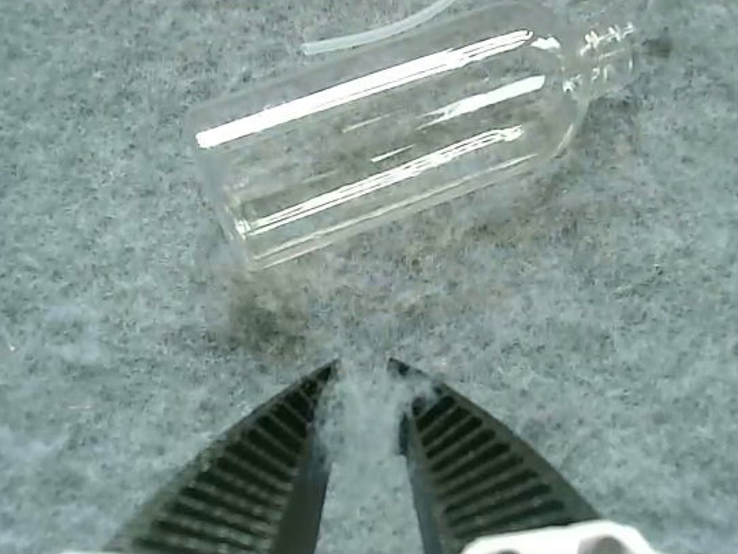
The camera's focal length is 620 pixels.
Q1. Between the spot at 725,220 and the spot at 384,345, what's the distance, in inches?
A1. 3.8 inches

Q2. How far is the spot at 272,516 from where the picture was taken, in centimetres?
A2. 9.0 centimetres

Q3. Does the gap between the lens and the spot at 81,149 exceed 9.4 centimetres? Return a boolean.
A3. true

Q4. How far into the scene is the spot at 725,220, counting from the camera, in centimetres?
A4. 16.4 centimetres

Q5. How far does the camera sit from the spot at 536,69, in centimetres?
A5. 18.3 centimetres

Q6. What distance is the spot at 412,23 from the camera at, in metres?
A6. 0.190 metres

